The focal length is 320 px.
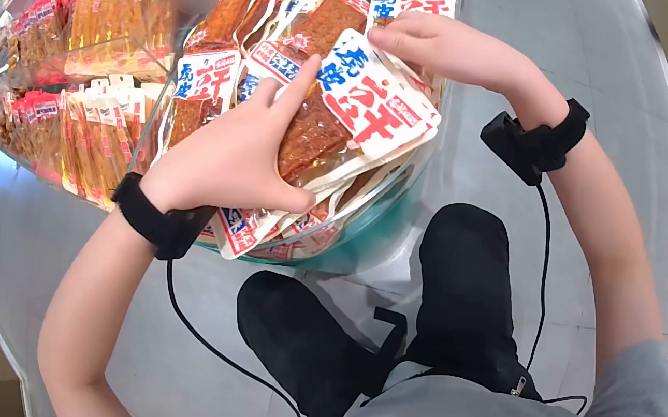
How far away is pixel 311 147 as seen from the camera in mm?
224

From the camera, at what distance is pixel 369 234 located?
2.507ft

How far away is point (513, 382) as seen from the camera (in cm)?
34.3

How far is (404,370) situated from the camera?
17.14 inches

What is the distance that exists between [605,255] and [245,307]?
52.4 centimetres

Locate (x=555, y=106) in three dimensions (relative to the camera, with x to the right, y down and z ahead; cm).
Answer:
(15.5, -7.1, 17.5)

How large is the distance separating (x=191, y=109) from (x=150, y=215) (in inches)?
6.55

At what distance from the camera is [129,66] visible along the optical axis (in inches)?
12.73

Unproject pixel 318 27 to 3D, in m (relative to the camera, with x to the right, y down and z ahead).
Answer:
(-0.017, -0.181, 0.283)

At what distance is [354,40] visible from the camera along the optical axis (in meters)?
0.23

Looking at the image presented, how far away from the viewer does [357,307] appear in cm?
79.0

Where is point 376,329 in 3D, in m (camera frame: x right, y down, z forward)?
(0.106, 0.310, 0.766)

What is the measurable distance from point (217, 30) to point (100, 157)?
9.35 inches

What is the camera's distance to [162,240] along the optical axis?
6.88 inches

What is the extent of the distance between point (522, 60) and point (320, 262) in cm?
66.9

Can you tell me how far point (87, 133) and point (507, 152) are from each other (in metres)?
0.52

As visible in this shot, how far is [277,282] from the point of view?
1.791ft

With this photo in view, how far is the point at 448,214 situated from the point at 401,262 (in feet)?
1.10
